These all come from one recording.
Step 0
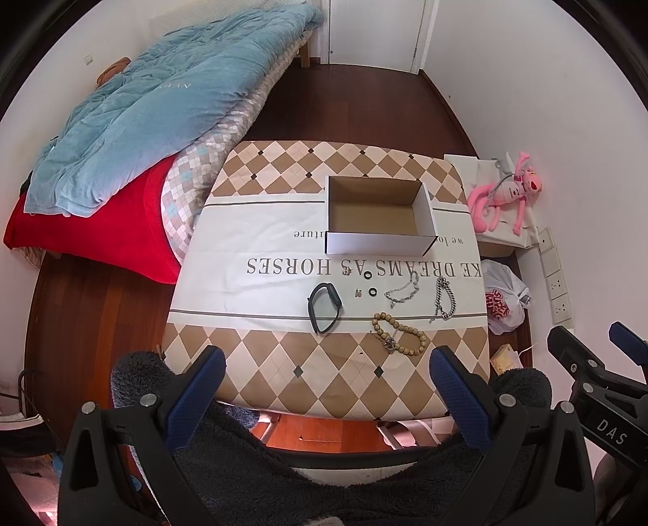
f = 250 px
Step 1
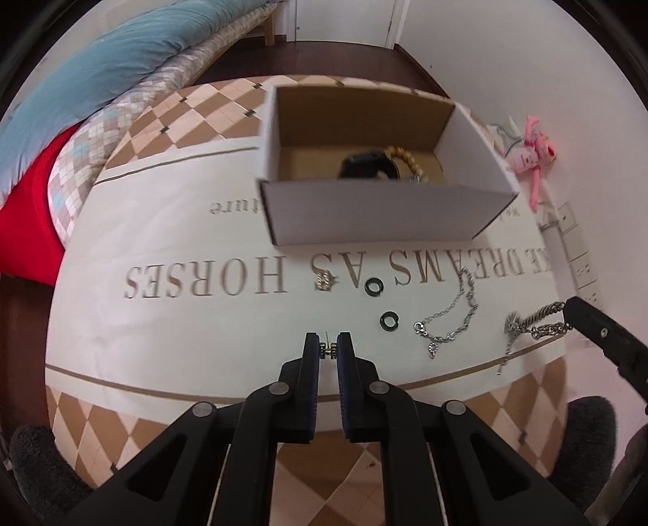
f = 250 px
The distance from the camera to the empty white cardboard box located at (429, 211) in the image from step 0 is 38.8 cm.
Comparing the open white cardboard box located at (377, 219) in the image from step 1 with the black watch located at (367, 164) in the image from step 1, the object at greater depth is the black watch.
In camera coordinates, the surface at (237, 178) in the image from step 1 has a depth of 21.0 cm.
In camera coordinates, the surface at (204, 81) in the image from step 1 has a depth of 108.0 cm.
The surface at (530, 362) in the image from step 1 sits 16.5 cm from the camera.
